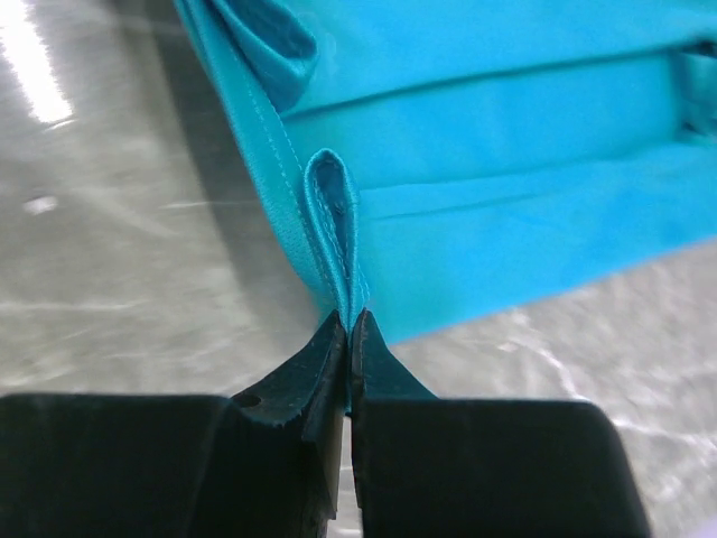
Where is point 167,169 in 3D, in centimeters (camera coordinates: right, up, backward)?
(-9.2, 4.5, -20.2)

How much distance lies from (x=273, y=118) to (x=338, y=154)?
0.050 m

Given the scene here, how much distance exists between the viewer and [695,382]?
13.93 inches

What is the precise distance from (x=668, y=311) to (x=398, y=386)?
1.074ft

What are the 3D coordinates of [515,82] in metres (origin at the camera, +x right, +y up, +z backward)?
(0.083, 0.103, -0.244)

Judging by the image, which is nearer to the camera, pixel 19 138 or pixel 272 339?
pixel 19 138

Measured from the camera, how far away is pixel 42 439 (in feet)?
0.105

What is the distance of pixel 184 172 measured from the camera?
8.04 inches

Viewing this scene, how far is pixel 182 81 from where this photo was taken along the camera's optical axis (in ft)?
0.645

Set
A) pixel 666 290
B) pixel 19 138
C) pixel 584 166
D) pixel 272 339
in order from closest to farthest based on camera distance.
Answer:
pixel 19 138, pixel 272 339, pixel 584 166, pixel 666 290

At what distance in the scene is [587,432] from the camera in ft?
0.106

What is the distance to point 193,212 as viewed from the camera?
0.209m

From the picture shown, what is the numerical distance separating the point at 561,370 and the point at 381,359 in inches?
9.80

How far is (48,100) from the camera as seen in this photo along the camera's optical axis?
0.183 meters

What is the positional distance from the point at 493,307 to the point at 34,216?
0.792 feet

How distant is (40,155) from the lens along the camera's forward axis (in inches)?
7.30

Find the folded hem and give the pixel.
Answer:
(337, 235)
